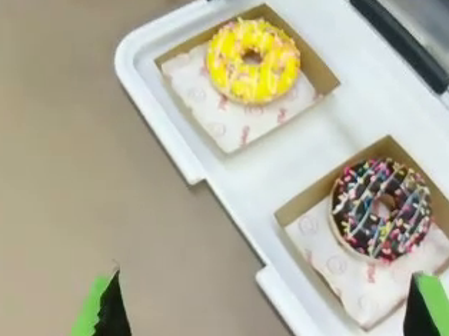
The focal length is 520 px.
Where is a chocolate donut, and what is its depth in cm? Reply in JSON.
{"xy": [379, 198], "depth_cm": 45.0}
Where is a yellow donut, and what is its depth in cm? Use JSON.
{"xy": [252, 57], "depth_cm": 53.3}
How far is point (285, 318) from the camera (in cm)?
41.5
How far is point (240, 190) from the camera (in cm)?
47.5
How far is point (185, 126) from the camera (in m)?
0.494
